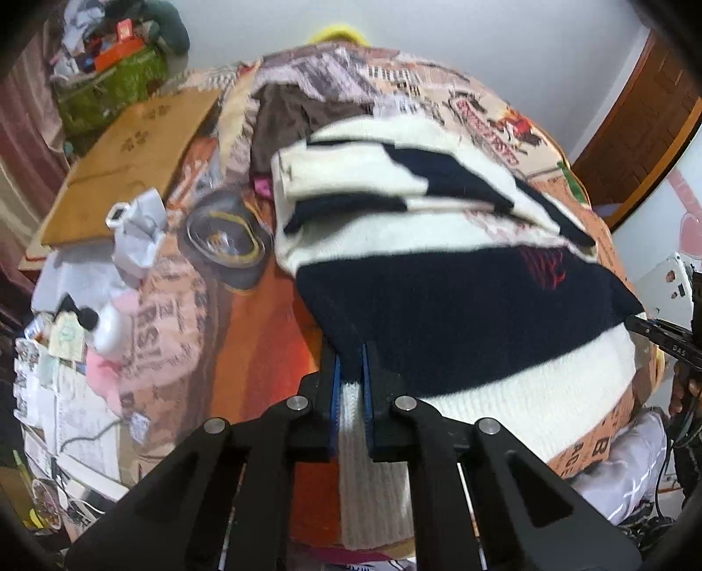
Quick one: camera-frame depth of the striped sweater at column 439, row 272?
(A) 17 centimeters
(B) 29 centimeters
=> (A) 17 centimeters
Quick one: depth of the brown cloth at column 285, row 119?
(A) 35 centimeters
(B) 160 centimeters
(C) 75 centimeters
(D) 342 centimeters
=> (A) 35 centimeters
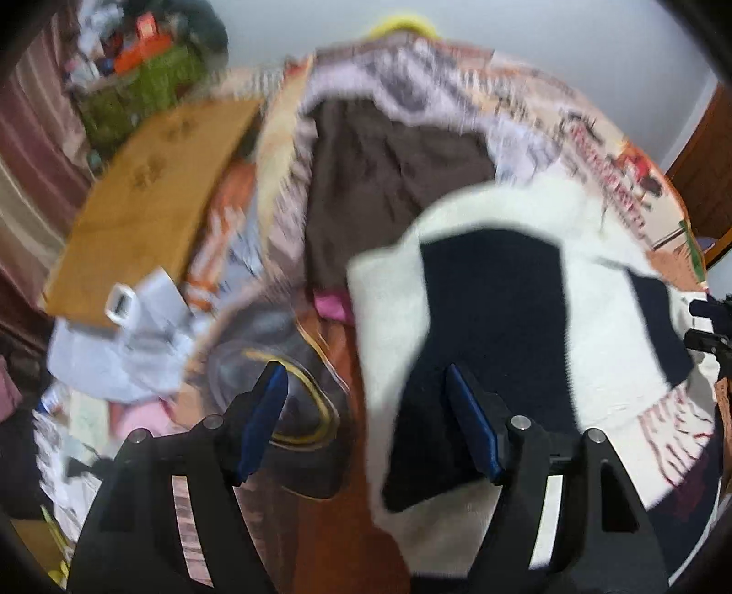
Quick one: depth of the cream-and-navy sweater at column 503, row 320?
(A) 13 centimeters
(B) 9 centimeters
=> (A) 13 centimeters
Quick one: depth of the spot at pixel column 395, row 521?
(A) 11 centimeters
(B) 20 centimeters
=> (A) 11 centimeters
